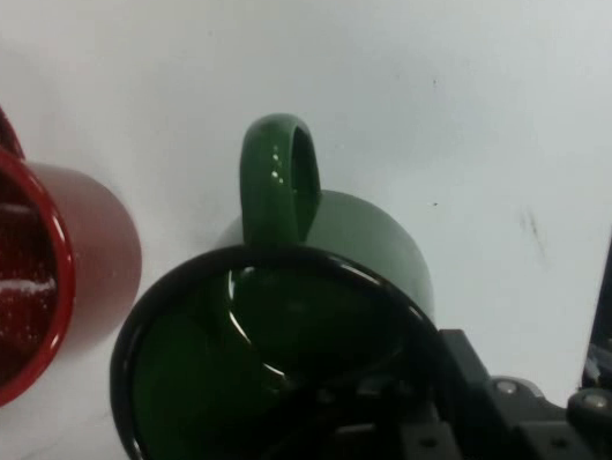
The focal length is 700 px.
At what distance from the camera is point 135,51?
0.333 metres

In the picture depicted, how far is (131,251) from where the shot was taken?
0.317 meters

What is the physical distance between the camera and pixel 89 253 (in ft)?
0.860

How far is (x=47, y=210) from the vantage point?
24.1 cm

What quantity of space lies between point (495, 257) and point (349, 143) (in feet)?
0.279

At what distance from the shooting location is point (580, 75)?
315mm

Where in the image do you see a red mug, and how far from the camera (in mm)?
[74,265], 245 mm

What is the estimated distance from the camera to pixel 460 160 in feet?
1.048

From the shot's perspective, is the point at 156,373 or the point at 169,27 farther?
the point at 169,27

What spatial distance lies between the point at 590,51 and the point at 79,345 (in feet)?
0.831

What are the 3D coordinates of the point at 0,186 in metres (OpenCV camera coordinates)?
(-0.142, -0.020, 0.331)

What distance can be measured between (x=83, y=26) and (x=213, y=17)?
62 mm

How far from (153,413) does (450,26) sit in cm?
22.1

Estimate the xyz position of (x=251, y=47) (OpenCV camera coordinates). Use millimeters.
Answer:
(-25, -85, 328)

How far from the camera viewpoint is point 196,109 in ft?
1.083

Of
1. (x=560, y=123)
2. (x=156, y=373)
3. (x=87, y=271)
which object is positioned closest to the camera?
(x=156, y=373)

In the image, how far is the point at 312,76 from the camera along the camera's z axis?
325 mm

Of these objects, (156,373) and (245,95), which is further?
(245,95)
